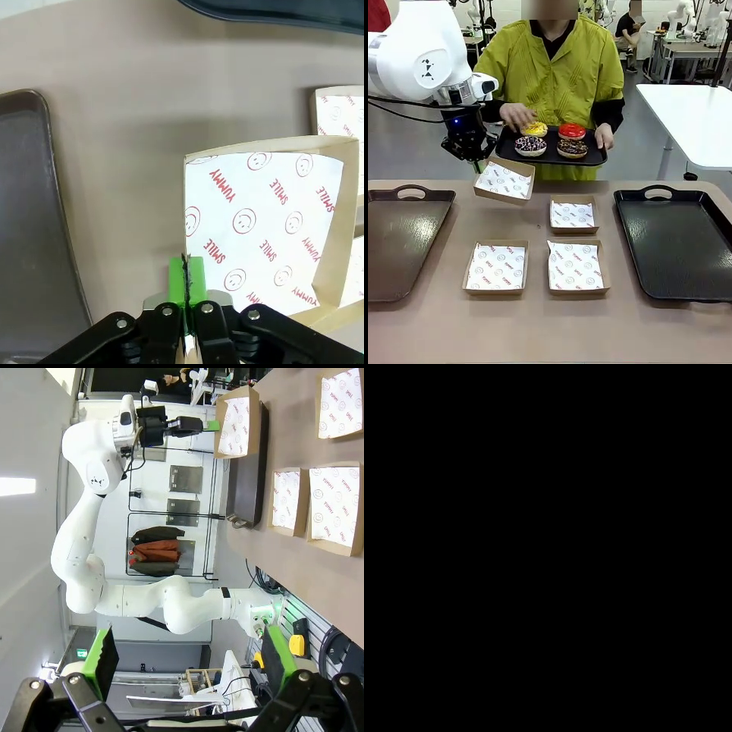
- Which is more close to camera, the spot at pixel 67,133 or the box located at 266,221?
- The box located at 266,221.
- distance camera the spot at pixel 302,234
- 18.9 centimeters.
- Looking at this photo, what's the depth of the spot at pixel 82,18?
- 28.9 centimeters.
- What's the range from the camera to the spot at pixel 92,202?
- 32.5 centimeters.
